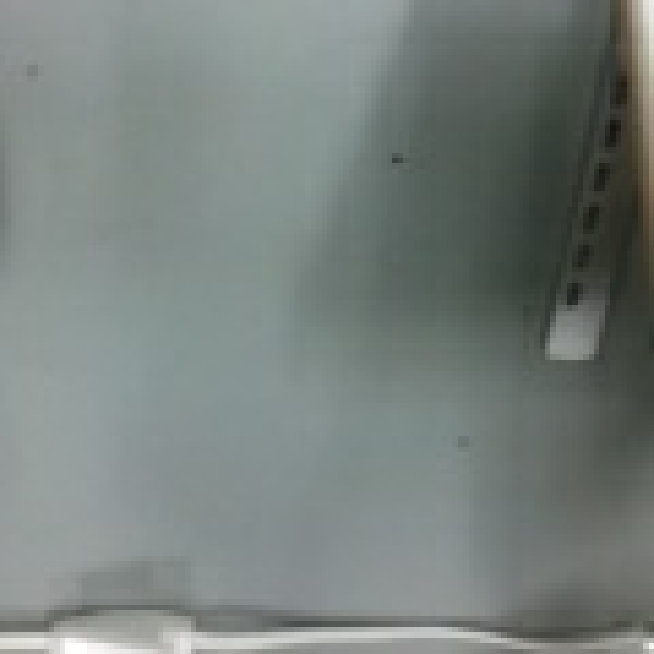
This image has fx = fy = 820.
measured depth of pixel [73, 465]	33 cm
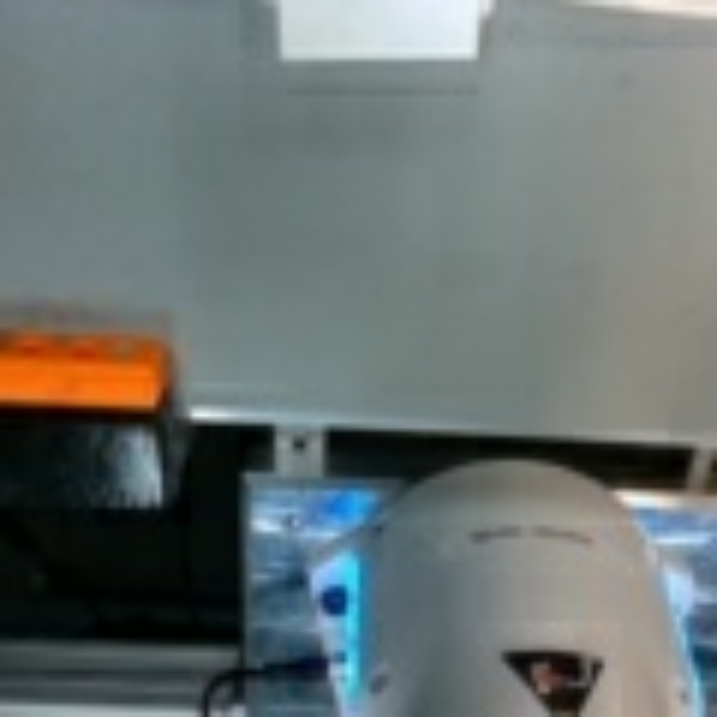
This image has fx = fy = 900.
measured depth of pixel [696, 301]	26 cm
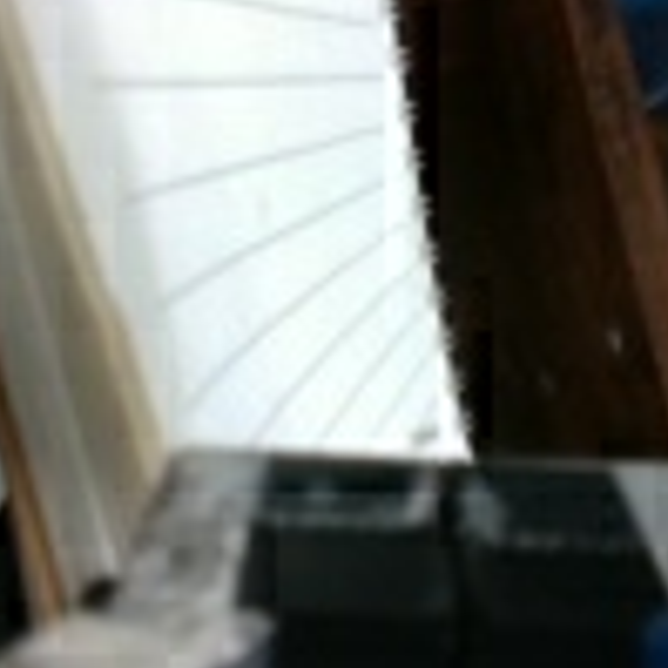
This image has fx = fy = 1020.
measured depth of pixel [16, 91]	7 cm
